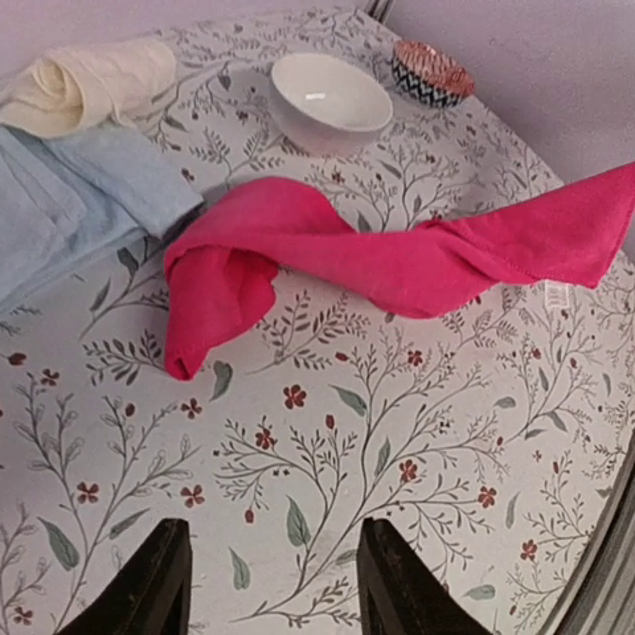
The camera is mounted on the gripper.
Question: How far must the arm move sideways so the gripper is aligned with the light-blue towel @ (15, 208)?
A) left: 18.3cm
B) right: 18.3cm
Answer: A

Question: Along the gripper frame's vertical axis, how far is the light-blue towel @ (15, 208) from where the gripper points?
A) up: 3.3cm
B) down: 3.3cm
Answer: A

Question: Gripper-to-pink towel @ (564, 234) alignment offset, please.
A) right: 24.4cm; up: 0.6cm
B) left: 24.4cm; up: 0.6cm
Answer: A

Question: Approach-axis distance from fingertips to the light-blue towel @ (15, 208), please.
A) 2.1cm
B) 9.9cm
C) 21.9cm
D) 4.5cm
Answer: C

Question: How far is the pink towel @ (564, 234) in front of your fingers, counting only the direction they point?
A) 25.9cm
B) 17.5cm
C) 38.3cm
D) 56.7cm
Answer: A

